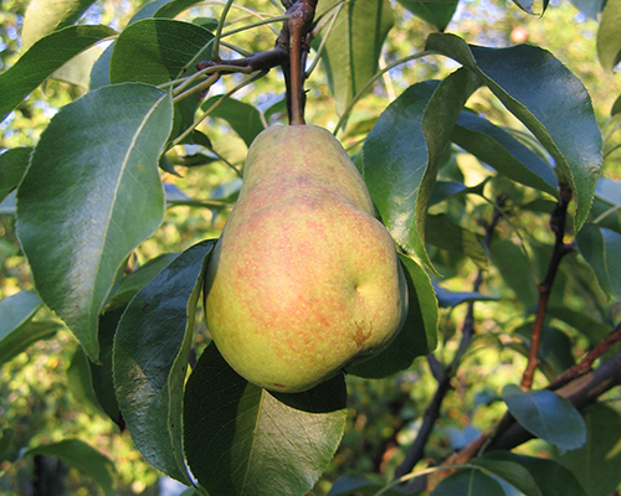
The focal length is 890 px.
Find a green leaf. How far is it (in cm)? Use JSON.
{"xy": [92, 197], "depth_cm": 30.7}
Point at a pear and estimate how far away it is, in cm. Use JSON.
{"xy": [302, 267], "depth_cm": 31.5}
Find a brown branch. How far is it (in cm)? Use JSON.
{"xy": [547, 284], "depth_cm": 53.3}
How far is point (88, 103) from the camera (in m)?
0.330
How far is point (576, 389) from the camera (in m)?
0.530
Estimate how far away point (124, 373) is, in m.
0.355
